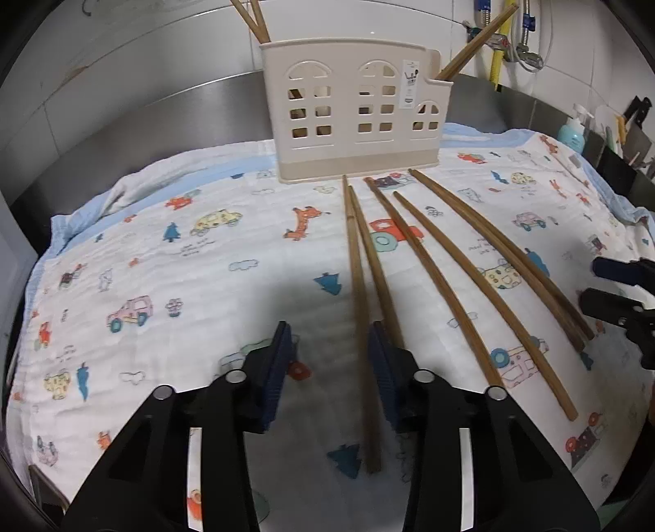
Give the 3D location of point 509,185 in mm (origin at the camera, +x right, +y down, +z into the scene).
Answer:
(225, -99, 246)

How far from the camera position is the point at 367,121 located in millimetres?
209

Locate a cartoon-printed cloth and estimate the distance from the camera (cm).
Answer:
[172,262], 17.7 cm

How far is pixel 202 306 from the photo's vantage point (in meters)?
0.150

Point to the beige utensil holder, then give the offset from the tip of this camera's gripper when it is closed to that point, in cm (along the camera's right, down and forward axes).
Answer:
(356, 111), offset (2.4, -17.4, 6.8)

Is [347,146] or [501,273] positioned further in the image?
[347,146]

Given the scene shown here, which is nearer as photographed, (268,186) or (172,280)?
(172,280)

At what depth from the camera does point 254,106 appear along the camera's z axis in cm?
26.1

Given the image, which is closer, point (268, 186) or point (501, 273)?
point (501, 273)

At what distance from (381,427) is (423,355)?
1.80 inches

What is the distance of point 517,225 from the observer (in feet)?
0.644

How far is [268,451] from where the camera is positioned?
9.4 centimetres

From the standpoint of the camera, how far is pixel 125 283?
0.163 m

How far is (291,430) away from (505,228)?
23.3 centimetres

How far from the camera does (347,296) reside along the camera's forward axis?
0.505ft

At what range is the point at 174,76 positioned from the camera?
0.683ft

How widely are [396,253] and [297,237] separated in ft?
0.243

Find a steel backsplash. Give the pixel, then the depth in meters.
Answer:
[164,119], 0.224 meters

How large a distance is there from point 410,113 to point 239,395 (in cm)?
26.3

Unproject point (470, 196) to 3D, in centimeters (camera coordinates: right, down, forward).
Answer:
(14.5, -7.1, 22.6)
